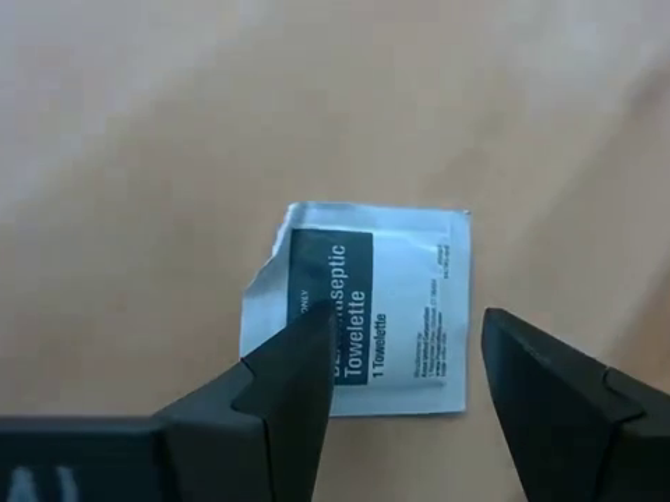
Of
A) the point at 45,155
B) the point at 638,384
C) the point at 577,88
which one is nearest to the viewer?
the point at 638,384

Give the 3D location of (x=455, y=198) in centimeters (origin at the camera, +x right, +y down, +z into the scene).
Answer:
(2.7, -1.2, 10.0)

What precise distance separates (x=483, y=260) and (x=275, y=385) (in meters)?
0.06

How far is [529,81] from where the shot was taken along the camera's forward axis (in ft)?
0.34

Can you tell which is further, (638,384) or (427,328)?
(427,328)

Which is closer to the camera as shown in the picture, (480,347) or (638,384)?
(638,384)

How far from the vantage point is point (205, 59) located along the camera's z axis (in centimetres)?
9.1

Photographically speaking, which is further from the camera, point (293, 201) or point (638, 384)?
point (293, 201)

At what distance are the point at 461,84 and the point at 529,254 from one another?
0.04 meters

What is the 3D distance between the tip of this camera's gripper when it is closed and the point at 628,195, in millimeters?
64

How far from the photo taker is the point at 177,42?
90 mm

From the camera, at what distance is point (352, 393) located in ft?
0.31

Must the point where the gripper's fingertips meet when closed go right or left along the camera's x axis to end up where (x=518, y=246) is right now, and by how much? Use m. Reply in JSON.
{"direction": "right", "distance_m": 0.023}

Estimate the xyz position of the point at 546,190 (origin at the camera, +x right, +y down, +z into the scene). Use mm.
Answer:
(51, -15, 104)

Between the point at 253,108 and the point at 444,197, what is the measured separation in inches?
1.75

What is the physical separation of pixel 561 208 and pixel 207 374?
0.287ft

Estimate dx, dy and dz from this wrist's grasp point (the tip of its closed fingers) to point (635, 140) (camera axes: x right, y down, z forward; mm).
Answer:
(57, -49, 1)

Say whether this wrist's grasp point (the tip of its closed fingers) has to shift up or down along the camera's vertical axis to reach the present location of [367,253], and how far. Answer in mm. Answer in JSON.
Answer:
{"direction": "up", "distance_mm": 20}

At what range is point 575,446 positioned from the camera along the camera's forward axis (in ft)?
0.21

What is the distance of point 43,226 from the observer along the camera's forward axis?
0.09 m

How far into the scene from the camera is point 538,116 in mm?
104

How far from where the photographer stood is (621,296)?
4.19 inches

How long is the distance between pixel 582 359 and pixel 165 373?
76 millimetres

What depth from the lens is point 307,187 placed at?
94mm

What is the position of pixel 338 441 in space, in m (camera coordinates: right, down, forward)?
(0.001, 0.039, 0.093)

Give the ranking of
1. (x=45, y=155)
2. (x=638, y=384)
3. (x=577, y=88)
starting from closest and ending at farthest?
(x=638, y=384) < (x=45, y=155) < (x=577, y=88)
